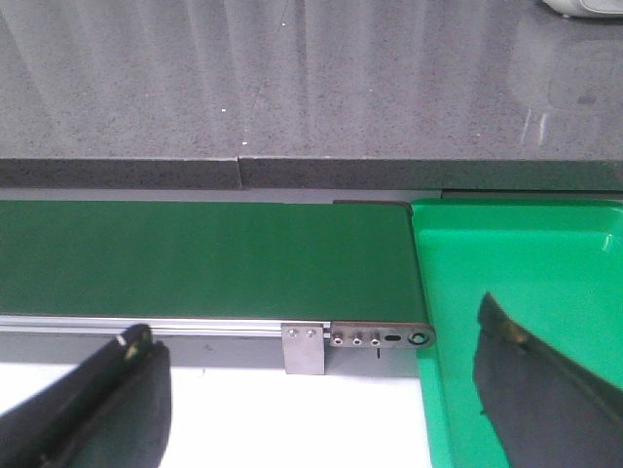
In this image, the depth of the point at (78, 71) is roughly 70.8 centimeters.
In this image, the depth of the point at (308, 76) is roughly 67.4 centimeters.
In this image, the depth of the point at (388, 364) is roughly 42.3 centimeters.
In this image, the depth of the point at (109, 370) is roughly 9.0 centimeters.
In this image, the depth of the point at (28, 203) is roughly 49.8 centimeters.
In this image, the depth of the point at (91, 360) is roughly 9.4 centimeters.
